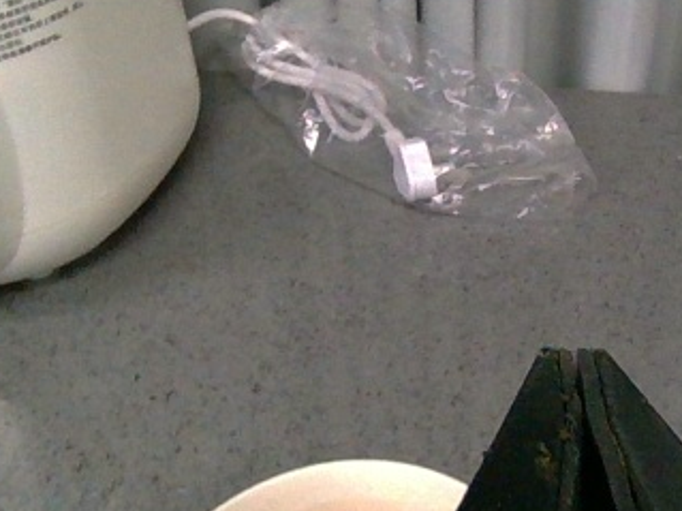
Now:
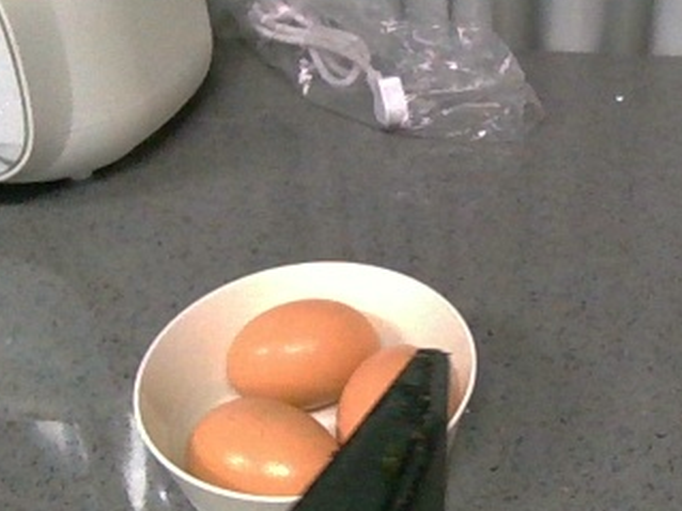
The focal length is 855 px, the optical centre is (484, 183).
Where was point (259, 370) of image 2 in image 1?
out of view
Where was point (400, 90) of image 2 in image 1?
[428, 161]
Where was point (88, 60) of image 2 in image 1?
[43, 148]
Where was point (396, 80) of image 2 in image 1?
[422, 146]
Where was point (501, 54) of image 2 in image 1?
[545, 113]
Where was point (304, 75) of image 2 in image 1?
[310, 131]
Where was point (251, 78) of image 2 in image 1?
[245, 126]
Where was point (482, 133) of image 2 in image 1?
[525, 211]
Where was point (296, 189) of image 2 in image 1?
[304, 291]
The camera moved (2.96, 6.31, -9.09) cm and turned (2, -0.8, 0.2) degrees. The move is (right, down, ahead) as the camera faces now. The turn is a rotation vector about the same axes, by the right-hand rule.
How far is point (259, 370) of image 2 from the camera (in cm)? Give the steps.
In image 1: out of view, so can't triangulate
Estimated depth ≈ 31.9 cm
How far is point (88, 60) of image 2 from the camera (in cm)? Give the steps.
In image 1: (43, 148)
Lens distortion: small
With the camera's turn undone = (43, 148) rotated by (-2, 0.8, -0.2) degrees = (58, 180)
Shift in y = 180 − 60 = 120 px
Pixels from centre = 180 − 183 = -3 px
Depth = (focal length × move down − pixels from centre × move ahead) ÷ shift = (855 × 6.31 − (-3) × (-9.09)) ÷ 120 = (5395.05 − 27.27) ÷ 120 = 5367.78 ÷ 120 = 44.7 cm
